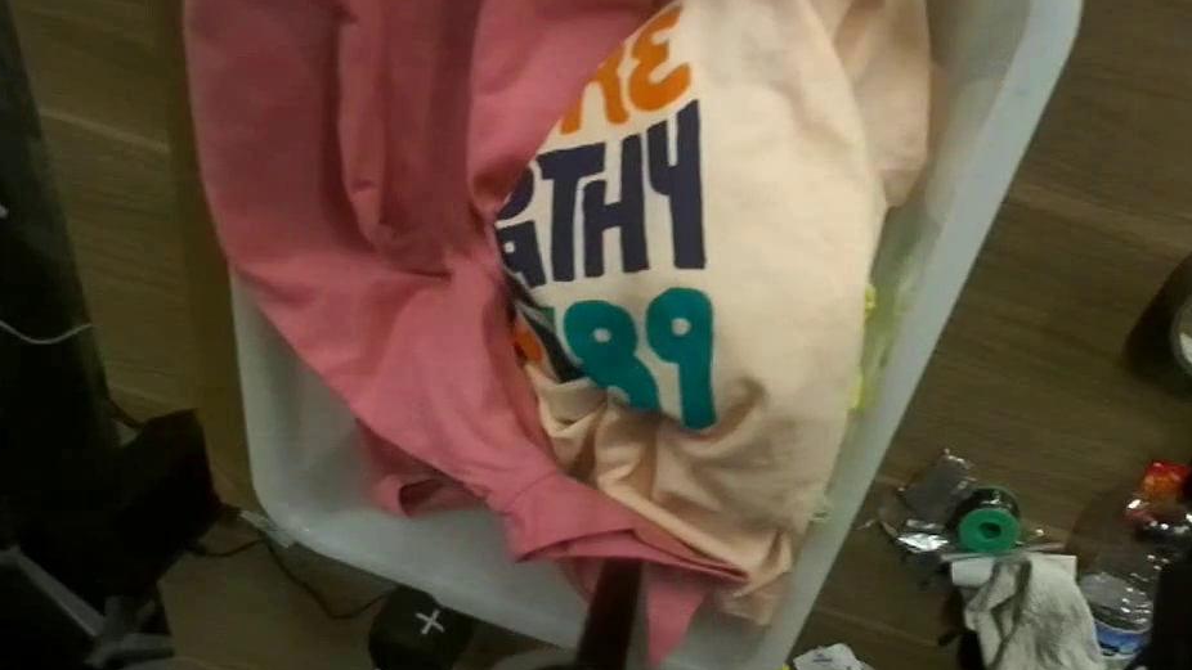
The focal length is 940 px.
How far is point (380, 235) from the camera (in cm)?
36.9
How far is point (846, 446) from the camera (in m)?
0.367
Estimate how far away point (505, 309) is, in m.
0.371
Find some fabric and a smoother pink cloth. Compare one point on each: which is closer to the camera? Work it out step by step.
Fabric: pixel (724, 167), depth ~ 30.4 cm
Smoother pink cloth: pixel (380, 100), depth ~ 35.2 cm
Compare the depths: 30.4 < 35.2
Answer: fabric
